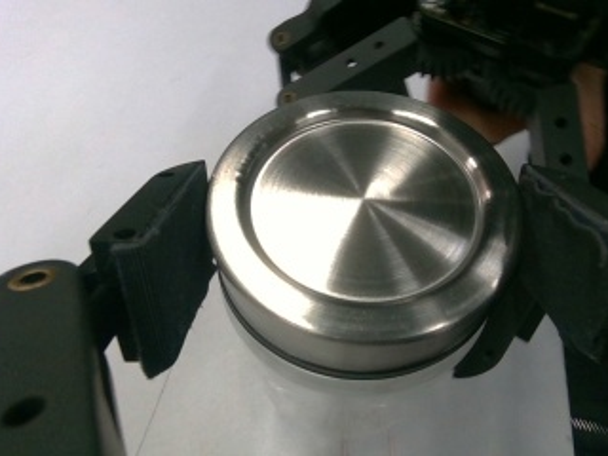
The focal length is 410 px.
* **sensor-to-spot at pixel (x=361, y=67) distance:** 13 centimeters.
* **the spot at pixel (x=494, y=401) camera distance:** 20 centimeters.
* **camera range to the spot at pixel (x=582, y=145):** 11 centimeters.
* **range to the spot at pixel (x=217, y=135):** 30 centimeters.
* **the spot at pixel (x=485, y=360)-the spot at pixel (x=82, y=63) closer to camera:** The spot at pixel (x=485, y=360).
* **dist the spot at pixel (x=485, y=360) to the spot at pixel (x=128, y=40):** 37 centimeters.
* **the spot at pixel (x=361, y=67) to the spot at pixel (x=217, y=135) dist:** 19 centimeters.
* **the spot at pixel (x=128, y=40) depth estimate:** 36 centimeters.
